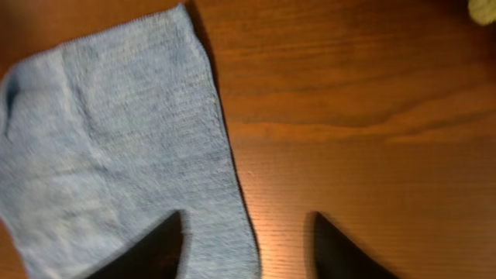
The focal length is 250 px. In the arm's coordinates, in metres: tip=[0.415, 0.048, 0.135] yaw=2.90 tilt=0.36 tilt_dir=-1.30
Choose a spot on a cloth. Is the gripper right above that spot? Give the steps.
Cloth: at (116, 159)
Going straight down, the gripper lands at: (274, 157)
Error right in the image ≈ -0.168 m
Error up in the image ≈ -0.008 m
Image right, in the arm's axes = (cos(yaw), sin(yaw)) = (cos(2.90), sin(2.90)) = (-0.971, 0.239)
Image up, in the arm's axes = (-sin(yaw), cos(yaw)) = (-0.239, -0.971)
Move = error right × image right + error up × image up = -0.168 × (-0.971, 0.239) + (-0.008) × (-0.239, -0.971) = (0.165, -0.032) m
Target = tip + move = (0.415, 0.048) + (0.165, -0.032) = (0.580, 0.016) m
Distance to move = √(0.165² + (-0.032)²) = 0.168 m
Lined up (within 0.02 m)? 0.168 ≥ 0.02, so no
